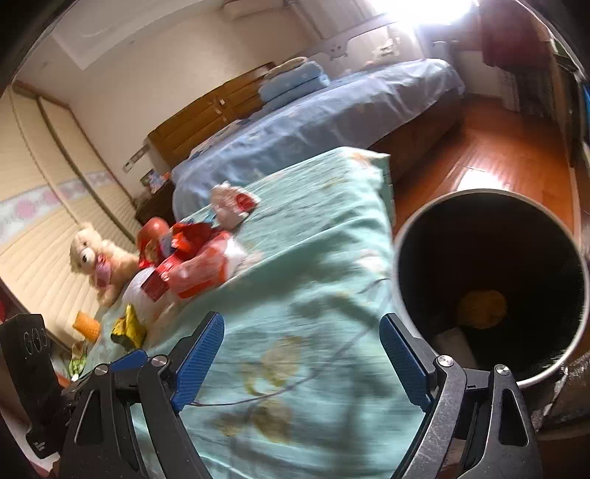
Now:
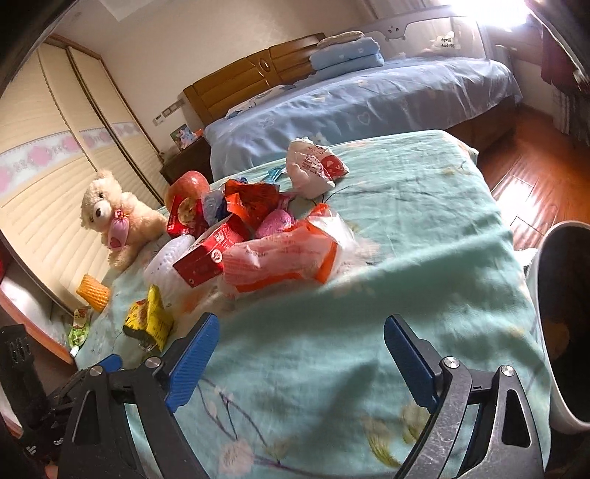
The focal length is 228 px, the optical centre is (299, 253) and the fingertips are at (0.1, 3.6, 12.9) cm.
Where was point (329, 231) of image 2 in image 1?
[221, 249]
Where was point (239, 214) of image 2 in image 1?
[183, 247]
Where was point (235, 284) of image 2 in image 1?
[177, 293]
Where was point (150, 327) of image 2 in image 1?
[129, 332]
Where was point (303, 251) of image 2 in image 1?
[208, 264]
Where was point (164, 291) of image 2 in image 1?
[137, 308]
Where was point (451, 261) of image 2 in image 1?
[299, 252]
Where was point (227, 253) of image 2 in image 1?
[170, 272]
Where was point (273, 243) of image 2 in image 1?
[193, 262]
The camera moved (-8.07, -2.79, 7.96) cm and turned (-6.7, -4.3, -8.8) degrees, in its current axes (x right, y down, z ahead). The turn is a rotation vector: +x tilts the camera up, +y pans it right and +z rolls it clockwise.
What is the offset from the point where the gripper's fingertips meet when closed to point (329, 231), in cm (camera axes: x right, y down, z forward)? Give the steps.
In image 1: (221, 249)
Lens distortion: small
Without the rotation = (221, 249) rotated by (6.7, 4.3, 8.8) degrees = (242, 212)
Disparity in x = 242 - 329 = -87 px
Pixels from centre = 242 - 299 = -57 px
Depth = (focal length · move right - pixels from centre · move ahead) / disparity = (228 · (-8.07) - (-57) · 7.96) / (-87) = (-1839.96 - (-453.72)) / (-87) = -1386.24 / (-87) = 15.9 cm
Right of the camera = (x - centre x) · depth / focal length = (329 - 299) · 15.9 / 228 = 2.1 cm
Down from the camera = (y - centre y) · depth / focal length = (231 - 253) · 15.9 / 228 = -1.5 cm
Offset = (right, down, depth) - fingertips = (2.1, -1.5, 15.9) - (0.1, 3.6, 12.9) = (2.0, -5.1, 3.0) cm
Between the fingers? no
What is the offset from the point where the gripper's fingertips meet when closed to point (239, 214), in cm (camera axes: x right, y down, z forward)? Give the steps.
In image 1: (183, 247)
Lens distortion: too large to triangulate
Depth by eye ≈ 23.0 cm
Right of the camera ≈ -6.3 cm
Down from the camera ≈ -4.1 cm
Offset = (right, down, depth) - fingertips = (-6.3, -4.1, 23.0) - (0.1, 3.6, 12.9) = (-6.4, -7.7, 10.1) cm
Between the fingers? no
